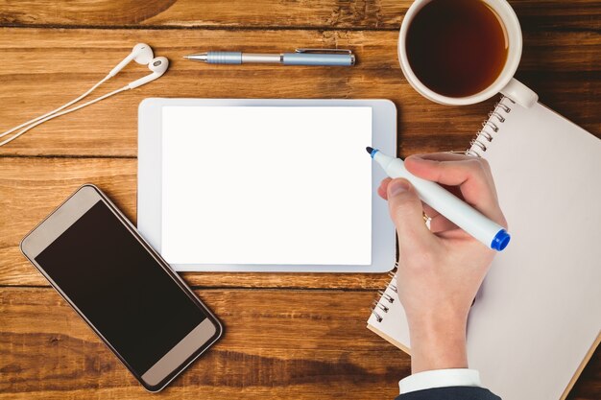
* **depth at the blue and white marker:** 51cm
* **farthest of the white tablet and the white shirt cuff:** the white tablet
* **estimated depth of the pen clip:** 60cm
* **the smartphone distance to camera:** 60cm
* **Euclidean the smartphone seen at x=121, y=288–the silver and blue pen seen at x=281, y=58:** 22cm
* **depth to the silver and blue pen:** 60cm
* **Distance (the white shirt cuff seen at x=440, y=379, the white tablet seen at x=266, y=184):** 20cm
